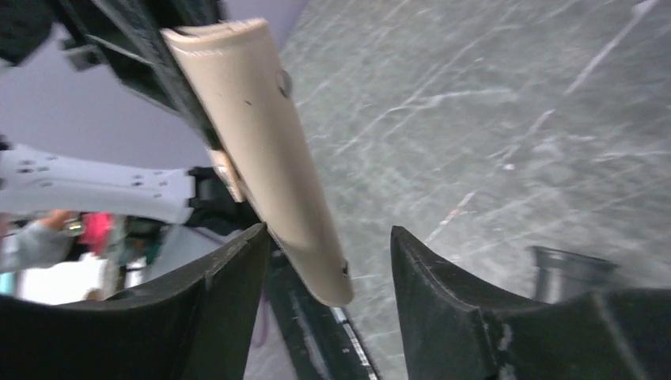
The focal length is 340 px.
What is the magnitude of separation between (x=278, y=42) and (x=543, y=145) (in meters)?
0.541

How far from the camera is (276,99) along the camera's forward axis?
0.090 meters

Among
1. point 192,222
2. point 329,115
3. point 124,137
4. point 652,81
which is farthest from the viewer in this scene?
point 124,137

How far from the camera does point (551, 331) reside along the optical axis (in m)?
0.041

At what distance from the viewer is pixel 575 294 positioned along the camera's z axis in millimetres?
232

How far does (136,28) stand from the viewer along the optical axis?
0.397 ft

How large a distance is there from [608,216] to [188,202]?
452mm

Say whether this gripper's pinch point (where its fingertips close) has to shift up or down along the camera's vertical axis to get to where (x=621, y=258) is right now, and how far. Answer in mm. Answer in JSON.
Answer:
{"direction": "down", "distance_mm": 34}

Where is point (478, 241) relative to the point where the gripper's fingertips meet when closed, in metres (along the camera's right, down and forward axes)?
(0.139, 0.033, 0.184)

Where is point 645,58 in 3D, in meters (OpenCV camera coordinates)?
(0.241, -0.103, 0.269)

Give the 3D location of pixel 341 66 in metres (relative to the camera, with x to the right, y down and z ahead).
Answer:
(0.000, -0.192, 0.538)

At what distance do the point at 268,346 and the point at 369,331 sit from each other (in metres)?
0.199

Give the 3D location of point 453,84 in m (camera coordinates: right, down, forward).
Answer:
(0.126, -0.118, 0.389)

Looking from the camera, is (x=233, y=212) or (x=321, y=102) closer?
(x=233, y=212)

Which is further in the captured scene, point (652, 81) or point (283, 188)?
point (652, 81)

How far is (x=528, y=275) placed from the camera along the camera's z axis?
297mm

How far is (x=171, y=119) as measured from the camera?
70.6 cm

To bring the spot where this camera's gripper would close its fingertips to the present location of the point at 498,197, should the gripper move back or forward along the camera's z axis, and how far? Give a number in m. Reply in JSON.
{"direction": "forward", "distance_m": 0.178}

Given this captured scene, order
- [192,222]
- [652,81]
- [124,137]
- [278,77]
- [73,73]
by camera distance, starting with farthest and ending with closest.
[124,137]
[73,73]
[192,222]
[652,81]
[278,77]

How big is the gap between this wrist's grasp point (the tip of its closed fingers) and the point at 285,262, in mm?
399

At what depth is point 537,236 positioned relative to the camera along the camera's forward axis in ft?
0.976

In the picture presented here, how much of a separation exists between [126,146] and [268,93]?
0.736 meters

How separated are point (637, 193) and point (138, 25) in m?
0.331

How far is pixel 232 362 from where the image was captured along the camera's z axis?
0.100m

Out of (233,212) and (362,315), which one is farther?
(233,212)

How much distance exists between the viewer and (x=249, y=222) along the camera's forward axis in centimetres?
52.5

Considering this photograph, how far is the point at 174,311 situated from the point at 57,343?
2.4cm
